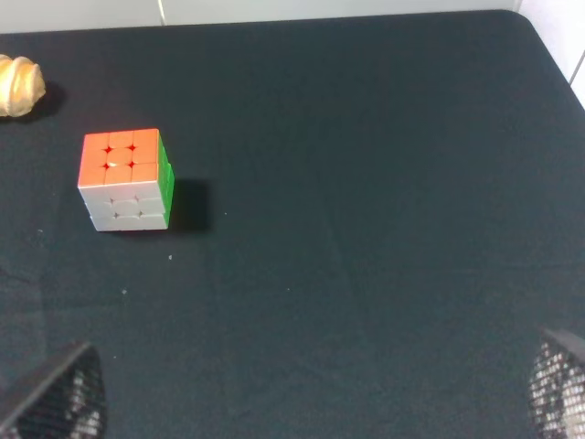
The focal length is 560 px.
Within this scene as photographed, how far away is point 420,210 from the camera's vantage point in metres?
0.468

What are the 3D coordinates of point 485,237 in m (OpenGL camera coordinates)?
(0.154, -0.014, -0.451)

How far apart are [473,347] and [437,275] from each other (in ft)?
0.201

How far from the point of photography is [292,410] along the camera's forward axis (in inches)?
14.28

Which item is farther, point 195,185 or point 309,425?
point 195,185

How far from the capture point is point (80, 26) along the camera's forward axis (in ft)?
2.100

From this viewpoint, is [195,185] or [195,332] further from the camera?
[195,185]

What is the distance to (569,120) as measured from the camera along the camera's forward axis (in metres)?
0.543

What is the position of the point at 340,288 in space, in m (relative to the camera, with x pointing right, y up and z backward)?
(0.035, -0.052, -0.420)

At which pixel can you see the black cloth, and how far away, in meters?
(366, 183), 0.489 meters

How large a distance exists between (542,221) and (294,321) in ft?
0.735

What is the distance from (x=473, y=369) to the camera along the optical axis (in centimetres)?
38.0

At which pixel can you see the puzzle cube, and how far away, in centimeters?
(126,179), 40.6 centimeters

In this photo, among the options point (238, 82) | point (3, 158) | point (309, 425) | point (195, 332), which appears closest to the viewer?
point (309, 425)

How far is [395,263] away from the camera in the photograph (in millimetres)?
434

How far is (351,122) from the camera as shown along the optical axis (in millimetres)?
541

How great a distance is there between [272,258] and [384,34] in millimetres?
338

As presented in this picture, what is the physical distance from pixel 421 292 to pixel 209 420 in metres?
0.177

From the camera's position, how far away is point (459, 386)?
14.70 inches
